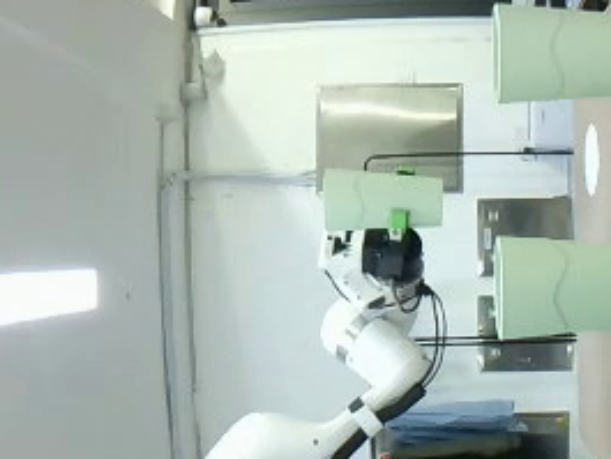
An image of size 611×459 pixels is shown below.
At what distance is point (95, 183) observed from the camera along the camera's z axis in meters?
3.635

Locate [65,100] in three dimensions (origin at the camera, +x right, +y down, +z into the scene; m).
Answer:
(-0.982, -0.536, 3.310)

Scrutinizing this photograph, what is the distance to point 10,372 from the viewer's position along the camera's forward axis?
9.403 feet

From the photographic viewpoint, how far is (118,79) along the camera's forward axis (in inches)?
149.43

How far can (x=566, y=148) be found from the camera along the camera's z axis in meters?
4.111

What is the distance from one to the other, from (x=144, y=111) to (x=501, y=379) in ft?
7.495

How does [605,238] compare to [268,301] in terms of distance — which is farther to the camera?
[268,301]

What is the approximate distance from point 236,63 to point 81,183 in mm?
1422

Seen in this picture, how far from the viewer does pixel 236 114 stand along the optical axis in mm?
4583

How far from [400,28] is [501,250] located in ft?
12.945

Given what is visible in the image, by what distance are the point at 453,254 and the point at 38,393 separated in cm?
224.1

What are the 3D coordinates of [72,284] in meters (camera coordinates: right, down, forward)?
(-0.966, 0.203, 3.376)

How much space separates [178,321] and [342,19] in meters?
1.833

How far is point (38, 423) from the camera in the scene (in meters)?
3.026

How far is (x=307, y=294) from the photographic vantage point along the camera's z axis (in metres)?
4.452

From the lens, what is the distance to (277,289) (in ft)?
14.731

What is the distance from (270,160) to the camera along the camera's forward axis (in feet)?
14.857

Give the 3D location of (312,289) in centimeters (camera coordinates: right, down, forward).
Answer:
(3.4, 31.5, 444.8)

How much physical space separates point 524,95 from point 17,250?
8.571ft
